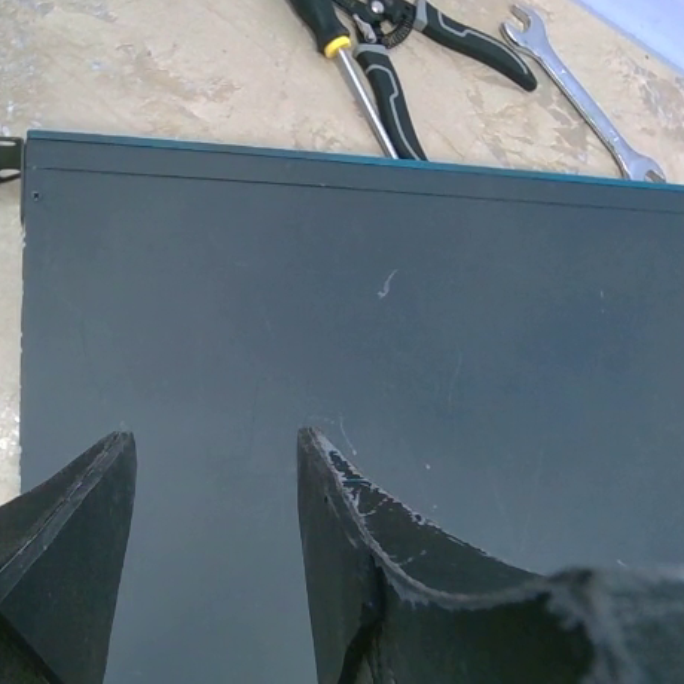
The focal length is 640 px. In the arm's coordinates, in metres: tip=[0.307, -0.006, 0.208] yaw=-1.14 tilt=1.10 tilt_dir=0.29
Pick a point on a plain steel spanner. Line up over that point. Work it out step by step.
Plain steel spanner: at (527, 36)
Going straight down, the gripper lands at: (133, 470)
Offset right in the picture ~ 0.265 m
Offset up in the picture ~ 0.311 m
Picture right, in the arm's axes = (cos(yaw), sin(yaw)) = (cos(-1.14), sin(-1.14)) = (0.418, -0.909)
Picture up, in the arm's axes = (-sin(yaw), cos(yaw)) = (0.909, 0.418)
Move = offset right * picture right + offset up * picture up = 0.265 * (0.418, -0.909) + 0.311 * (0.909, 0.418) = (0.393, -0.111) m
Target = tip + move = (0.307, -0.006) + (0.393, -0.111) = (0.700, -0.117) m
Length of the move = sqrt(0.393**2 + (-0.111)**2) = 0.408 m
Already lined up (within 0.02 m)? 0.408 >= 0.02, so no
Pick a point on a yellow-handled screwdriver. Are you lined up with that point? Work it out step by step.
Yellow-handled screwdriver: at (313, 0)
Going straight down, the gripper lands at: (133, 470)
Offset right in the picture ~ 0.094 m
Offset up in the picture ~ 0.288 m
Picture right, in the arm's axes = (cos(yaw), sin(yaw)) = (cos(-1.14), sin(-1.14)) = (0.418, -0.909)
Picture up, in the arm's axes = (-sin(yaw), cos(yaw)) = (0.909, 0.418)
Move = offset right * picture right + offset up * picture up = 0.094 * (0.418, -0.909) + 0.288 * (0.909, 0.418) = (0.301, 0.035) m
Target = tip + move = (0.307, -0.006) + (0.301, 0.035) = (0.608, 0.029) m
Length of the move = sqrt(0.301**2 + 0.035**2) = 0.303 m
Lined up (within 0.02 m)? 0.303 >= 0.02, so no
